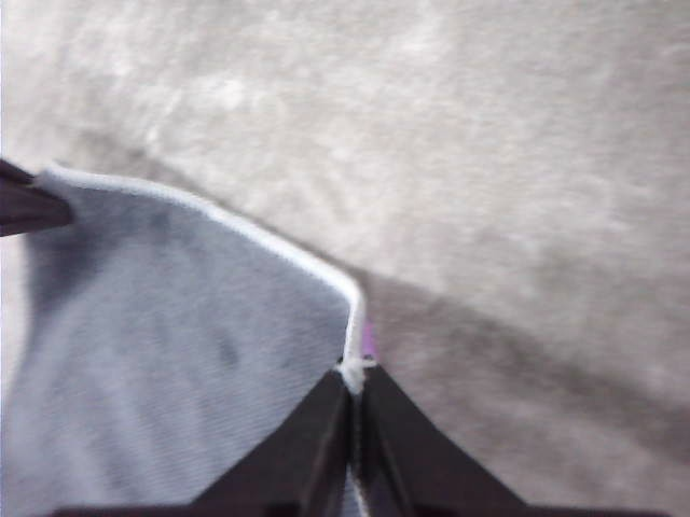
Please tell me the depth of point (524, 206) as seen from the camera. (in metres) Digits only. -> 0.128
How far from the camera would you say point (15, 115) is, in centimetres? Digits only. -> 33.7
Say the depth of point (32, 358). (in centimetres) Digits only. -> 25.0
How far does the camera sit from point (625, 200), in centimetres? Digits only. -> 11.5
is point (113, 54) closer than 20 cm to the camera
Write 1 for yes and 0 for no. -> 0
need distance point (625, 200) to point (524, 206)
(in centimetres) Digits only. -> 2.3
